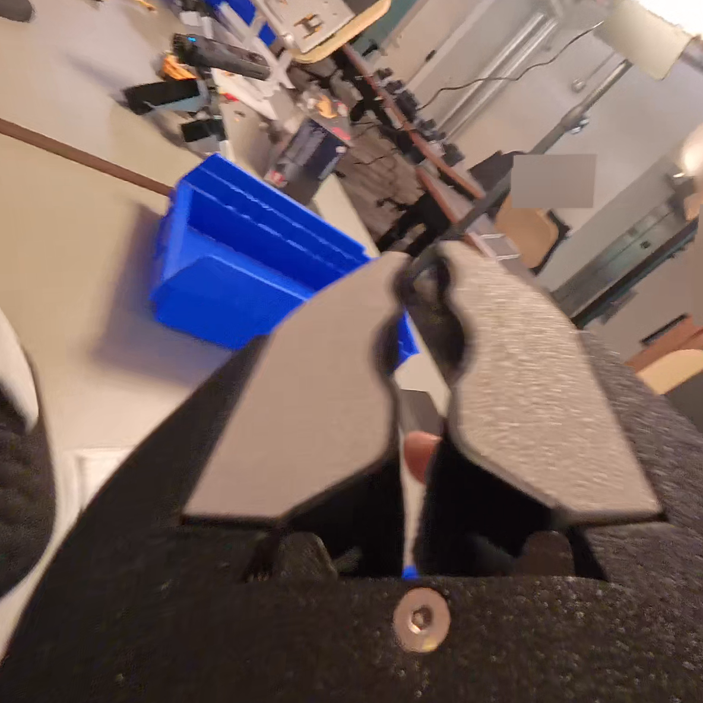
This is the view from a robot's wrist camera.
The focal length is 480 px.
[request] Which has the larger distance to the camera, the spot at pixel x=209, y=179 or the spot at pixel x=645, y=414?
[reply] spot at pixel x=209, y=179
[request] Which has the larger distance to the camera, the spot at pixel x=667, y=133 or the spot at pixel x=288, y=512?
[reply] spot at pixel x=667, y=133
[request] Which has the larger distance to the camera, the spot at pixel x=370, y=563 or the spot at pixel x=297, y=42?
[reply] spot at pixel x=297, y=42
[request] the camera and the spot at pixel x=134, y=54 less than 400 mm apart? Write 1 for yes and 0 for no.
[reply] 0
